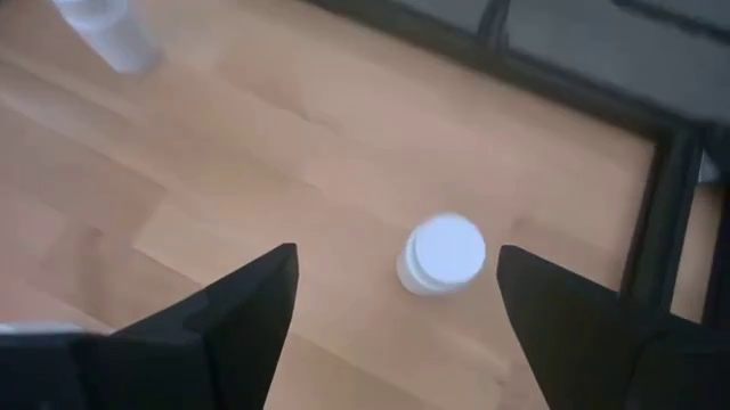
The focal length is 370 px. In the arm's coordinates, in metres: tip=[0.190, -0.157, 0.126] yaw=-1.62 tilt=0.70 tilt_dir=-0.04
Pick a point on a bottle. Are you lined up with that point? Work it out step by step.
Bottle: pixel (445, 253)
Where the gripper would land, going straight down: (379, 304)
Error right in the picture: about 0.029 m
Error up in the picture: about 0.019 m
Picture right, in the arm's axes = (cos(yaw), sin(yaw)) = (cos(-1.62), sin(-1.62)) = (-0.049, -0.999)
Picture up, in the arm's axes = (-sin(yaw), cos(yaw)) = (0.999, -0.049)
Move = error right * picture right + error up * picture up = 0.029 * (-0.049, -0.999) + 0.019 * (0.999, -0.049) = (0.018, -0.030) m
Target = tip + move = (0.190, -0.157) + (0.018, -0.030) = (0.208, -0.187) m
Length of the move = sqrt(0.018^2 + (-0.030)^2) = 0.035 m
Lined up (within 0.02 m)? 0.035 >= 0.02, so no
